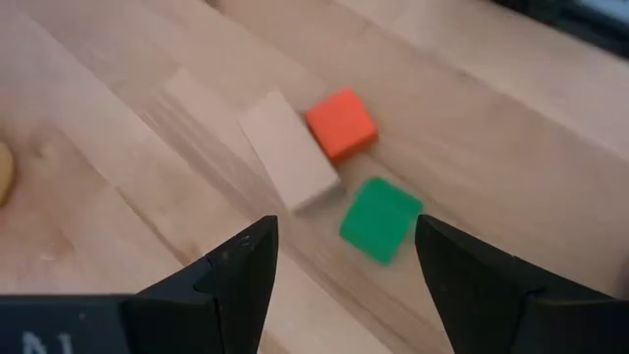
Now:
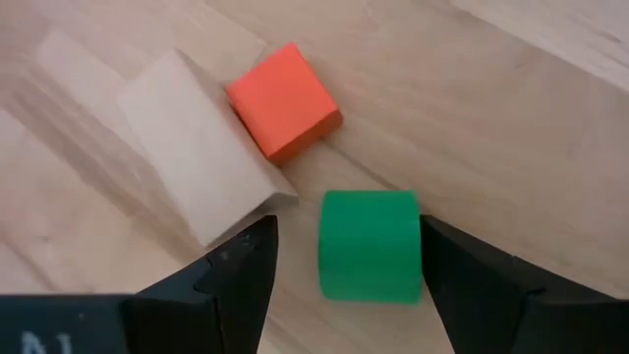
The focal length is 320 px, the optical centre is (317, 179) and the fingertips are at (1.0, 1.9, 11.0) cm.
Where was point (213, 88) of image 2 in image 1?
[298, 114]
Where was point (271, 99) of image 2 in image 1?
[334, 123]
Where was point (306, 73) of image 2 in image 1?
[357, 107]
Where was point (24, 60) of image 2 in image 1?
[156, 87]
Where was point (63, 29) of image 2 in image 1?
[187, 69]
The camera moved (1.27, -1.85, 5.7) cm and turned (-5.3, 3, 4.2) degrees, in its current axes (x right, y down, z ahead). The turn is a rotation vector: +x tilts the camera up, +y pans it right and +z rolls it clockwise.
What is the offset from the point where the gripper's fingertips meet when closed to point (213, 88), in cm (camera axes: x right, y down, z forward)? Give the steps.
In image 1: (298, 114)
Lens distortion: small
Corrected for the turn = (298, 114) rotated by (5.3, -3, -4.2) degrees = (275, 84)
Shift in x = 275 − 213 = 62 px
Pixels from centre = 275 − 317 = -42 px
Depth = (focal length × move right − pixels from centre × move ahead) / shift = (320 × 1.27 − (-42) × 5.7) / 62 = (406.4 − (-239.4)) / 62 = 645.8 / 62 = 10.4 cm
Right of the camera = (x − centre x) × depth / focal length = (213 − 317) × 10.4 / 320 = -3.4 cm
Down from the camera = (y − centre y) × depth / focal length = (88 − 179) × 10.4 / 320 = -3.0 cm
Offset = (right, down, depth) − fingertips = (-3.4, -3.0, 10.4) − (1.0, 1.9, 11.0) = (-4.4, -4.9, -0.6) cm
Between the fingers? no
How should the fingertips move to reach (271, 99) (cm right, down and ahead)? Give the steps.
In image 1: (334, 123)
Lens distortion: small
Corrected for the turn = (334, 123) rotated by (5.3, -3, -4.2) degrees = (312, 91)
Shift in x = 312 − 271 = 41 px
Pixels from centre = 312 − 317 = -5 px
Depth = (focal length × move right − pixels from centre × move ahead) / shift = (320 × 1.27 − (-5) × 5.7) / 41 = (406.4 − (-28.5)) / 41 = 434.9 / 41 = 10.6 cm
Right of the camera = (x − centre x) × depth / focal length = (271 − 317) × 10.6 / 320 = -1.5 cm
Down from the camera = (y − centre y) × depth / focal length = (99 − 179) × 10.6 / 320 = -2.6 cm
Offset = (right, down, depth) − fingertips = (-1.5, -2.6, 10.6) − (1.0, 1.9, 11.0) = (-2.5, -4.5, -0.4) cm
Between the fingers? no
